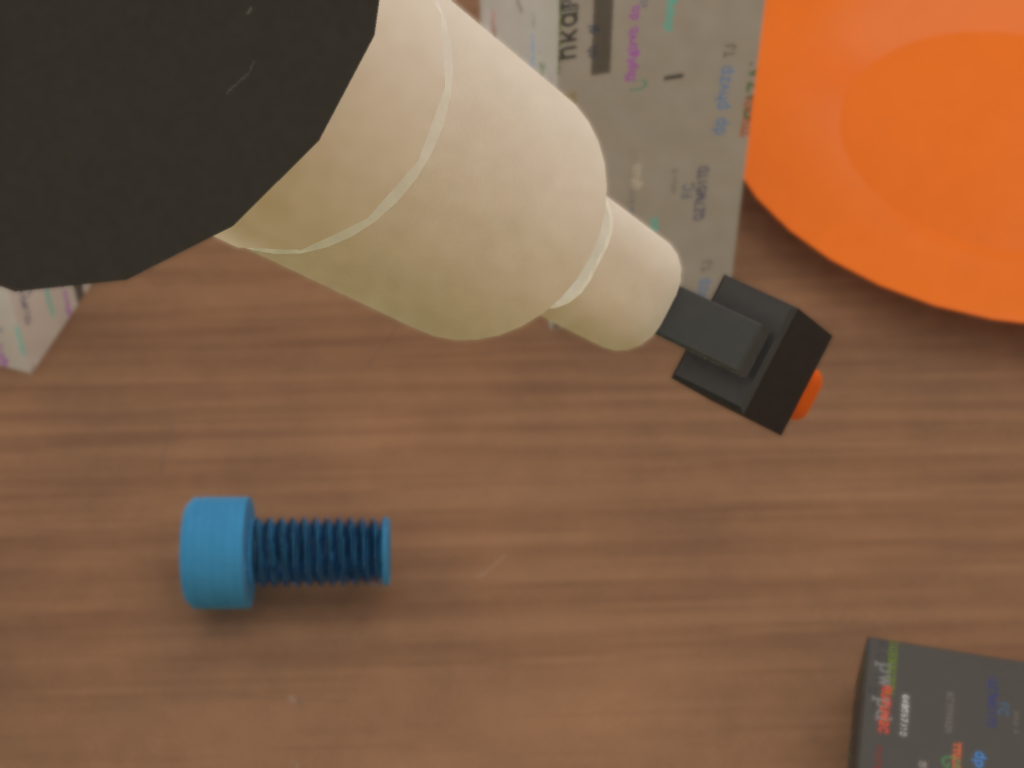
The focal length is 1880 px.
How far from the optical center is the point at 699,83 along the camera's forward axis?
1.771 ft

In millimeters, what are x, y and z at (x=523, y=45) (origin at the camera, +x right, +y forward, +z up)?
(3, 563, 101)

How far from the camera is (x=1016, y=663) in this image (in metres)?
0.485

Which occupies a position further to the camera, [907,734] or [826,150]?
[826,150]

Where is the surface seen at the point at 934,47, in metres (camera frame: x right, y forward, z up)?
(0.156, 0.693, 0.124)

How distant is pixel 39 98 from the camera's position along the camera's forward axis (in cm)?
19.8

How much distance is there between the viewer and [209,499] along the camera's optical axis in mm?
519

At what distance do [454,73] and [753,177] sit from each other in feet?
1.195

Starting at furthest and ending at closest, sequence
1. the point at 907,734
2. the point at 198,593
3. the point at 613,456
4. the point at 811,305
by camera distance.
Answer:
the point at 811,305, the point at 613,456, the point at 198,593, the point at 907,734

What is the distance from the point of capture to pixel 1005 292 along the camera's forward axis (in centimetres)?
59.5

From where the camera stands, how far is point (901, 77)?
0.682 m

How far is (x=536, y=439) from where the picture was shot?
57.1 cm

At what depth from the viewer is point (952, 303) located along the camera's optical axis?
587mm

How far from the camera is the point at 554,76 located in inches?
20.81

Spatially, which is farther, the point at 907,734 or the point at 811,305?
the point at 811,305

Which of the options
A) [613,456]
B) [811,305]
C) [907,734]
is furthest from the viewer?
[811,305]

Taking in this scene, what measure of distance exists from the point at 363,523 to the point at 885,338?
0.606 ft

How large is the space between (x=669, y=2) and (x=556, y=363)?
128 millimetres

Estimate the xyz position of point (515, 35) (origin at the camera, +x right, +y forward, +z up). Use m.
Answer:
(0.001, 0.572, 0.106)

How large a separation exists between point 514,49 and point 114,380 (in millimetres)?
161

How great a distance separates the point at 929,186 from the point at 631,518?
0.581 feet

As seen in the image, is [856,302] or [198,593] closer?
[198,593]

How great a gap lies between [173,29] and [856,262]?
1.387ft
